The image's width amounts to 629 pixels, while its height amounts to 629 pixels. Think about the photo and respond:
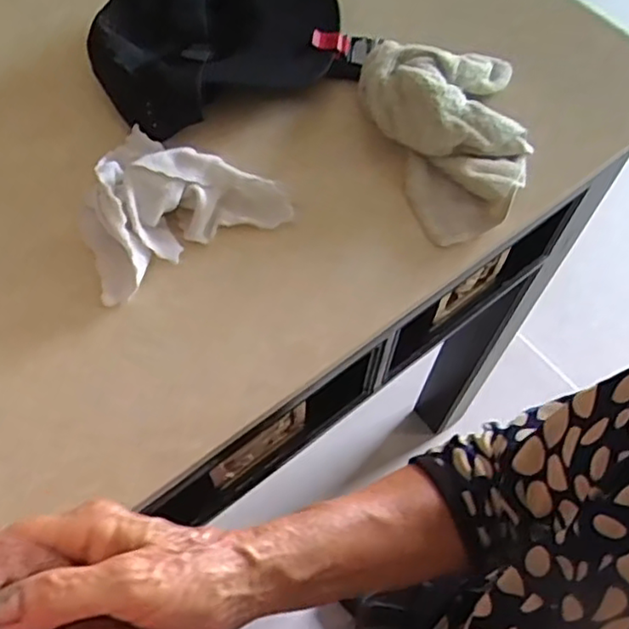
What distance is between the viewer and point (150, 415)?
445 millimetres

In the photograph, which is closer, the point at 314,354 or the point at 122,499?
the point at 122,499

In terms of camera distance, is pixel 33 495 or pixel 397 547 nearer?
pixel 397 547

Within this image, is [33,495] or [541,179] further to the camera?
[541,179]

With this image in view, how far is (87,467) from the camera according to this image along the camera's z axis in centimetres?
42.4

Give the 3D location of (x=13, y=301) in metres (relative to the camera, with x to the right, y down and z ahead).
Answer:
(-0.220, -0.010, 0.482)

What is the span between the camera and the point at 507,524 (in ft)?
1.22

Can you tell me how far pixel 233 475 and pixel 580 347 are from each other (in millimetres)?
1288

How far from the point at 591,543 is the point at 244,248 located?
31.6 cm

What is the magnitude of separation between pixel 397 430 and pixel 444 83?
95.2 centimetres

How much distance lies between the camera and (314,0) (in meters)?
0.61

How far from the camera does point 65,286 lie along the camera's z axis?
485 millimetres

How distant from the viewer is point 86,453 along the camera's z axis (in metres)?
0.43

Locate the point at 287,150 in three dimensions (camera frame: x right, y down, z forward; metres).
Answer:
(-0.022, -0.135, 0.542)

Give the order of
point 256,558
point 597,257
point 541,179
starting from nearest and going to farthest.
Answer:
point 256,558
point 541,179
point 597,257

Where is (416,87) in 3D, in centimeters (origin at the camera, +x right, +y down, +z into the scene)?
(8.0, -17.9, 52.1)

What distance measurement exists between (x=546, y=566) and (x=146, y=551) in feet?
0.62

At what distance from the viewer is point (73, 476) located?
42.1 cm

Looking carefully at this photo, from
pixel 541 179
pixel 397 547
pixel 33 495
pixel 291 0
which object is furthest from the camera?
pixel 291 0

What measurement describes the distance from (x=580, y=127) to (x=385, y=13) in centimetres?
24.8

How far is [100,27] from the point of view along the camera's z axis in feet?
1.87

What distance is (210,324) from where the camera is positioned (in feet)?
1.57

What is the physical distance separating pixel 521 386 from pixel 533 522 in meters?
1.36
